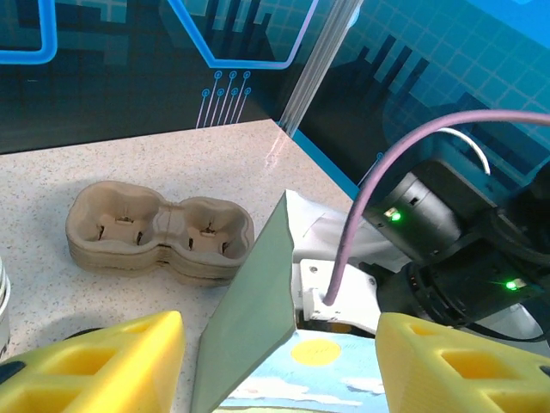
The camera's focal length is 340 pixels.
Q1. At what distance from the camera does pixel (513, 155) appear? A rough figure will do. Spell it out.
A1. fifty-eight centimetres

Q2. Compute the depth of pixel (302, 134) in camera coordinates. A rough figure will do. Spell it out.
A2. ninety centimetres

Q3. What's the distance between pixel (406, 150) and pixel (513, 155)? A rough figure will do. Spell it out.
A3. forty-nine centimetres

